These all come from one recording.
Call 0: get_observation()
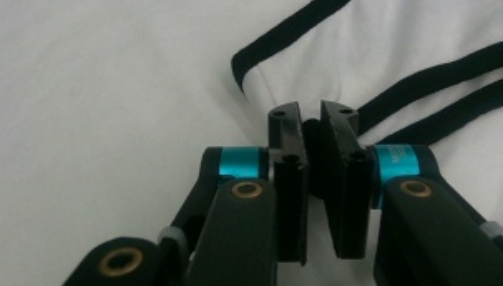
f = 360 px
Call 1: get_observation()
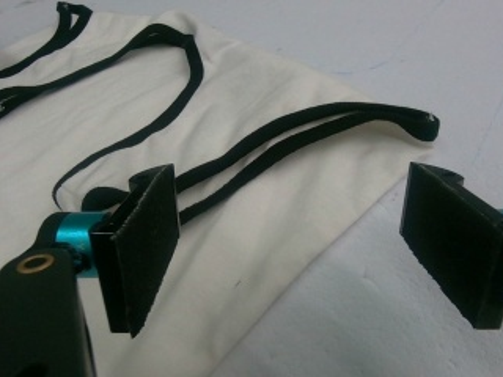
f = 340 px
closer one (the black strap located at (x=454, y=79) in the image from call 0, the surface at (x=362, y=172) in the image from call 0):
The surface at (x=362, y=172) in the image from call 0
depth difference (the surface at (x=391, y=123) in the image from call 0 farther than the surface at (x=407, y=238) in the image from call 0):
0.06 metres
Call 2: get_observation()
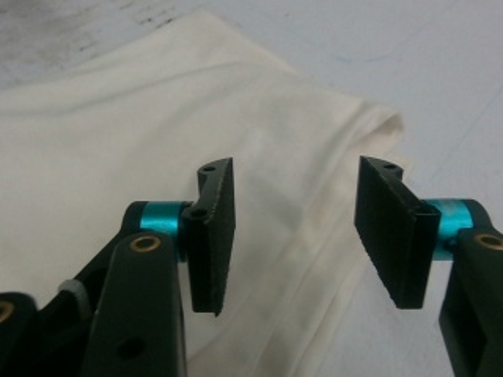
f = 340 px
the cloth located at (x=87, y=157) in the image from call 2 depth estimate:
0.16 metres
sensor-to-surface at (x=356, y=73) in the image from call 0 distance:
0.13 metres
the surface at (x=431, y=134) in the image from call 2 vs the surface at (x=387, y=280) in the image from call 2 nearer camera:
The surface at (x=387, y=280) in the image from call 2
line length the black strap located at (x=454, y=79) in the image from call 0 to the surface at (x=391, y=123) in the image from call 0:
0.03 metres
